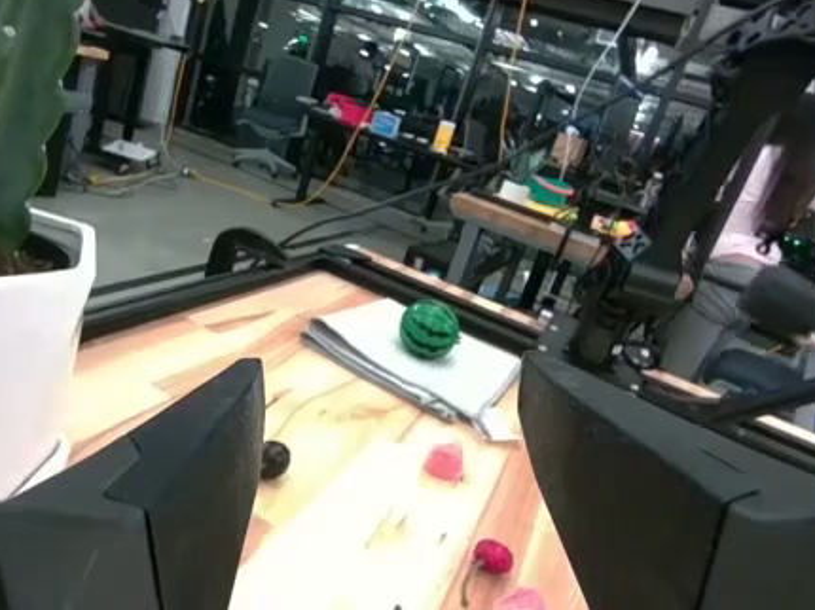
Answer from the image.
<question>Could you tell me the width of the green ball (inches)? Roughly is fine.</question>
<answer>2 in</answer>
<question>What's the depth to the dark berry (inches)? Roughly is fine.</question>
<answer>15 in</answer>
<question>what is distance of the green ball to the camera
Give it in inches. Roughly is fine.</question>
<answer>24 in</answer>
